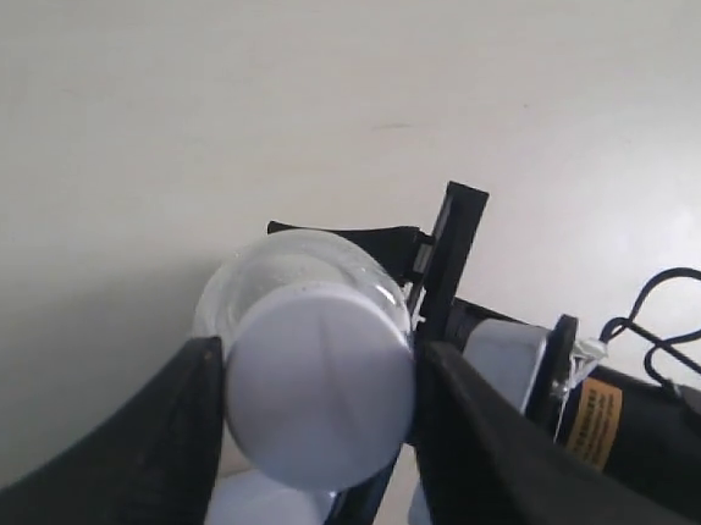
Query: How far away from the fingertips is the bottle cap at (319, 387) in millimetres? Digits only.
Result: 18
